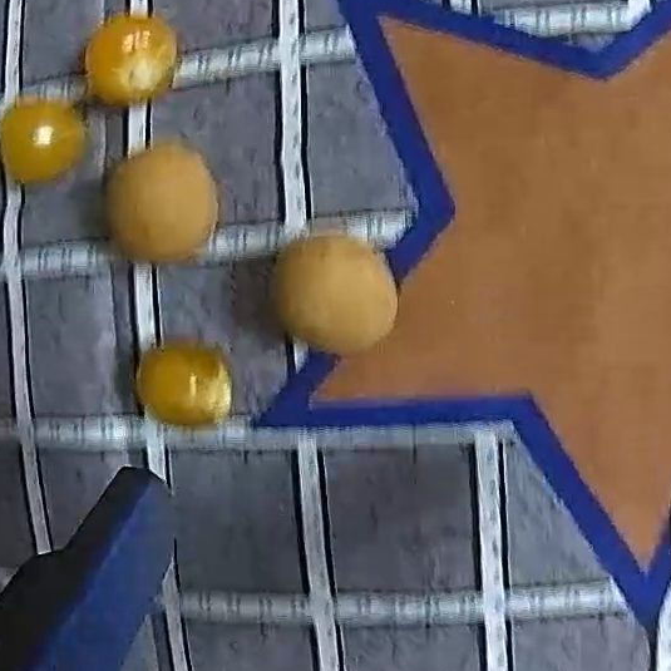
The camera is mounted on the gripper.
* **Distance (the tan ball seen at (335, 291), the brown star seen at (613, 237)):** 2 inches
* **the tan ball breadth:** 1 inch
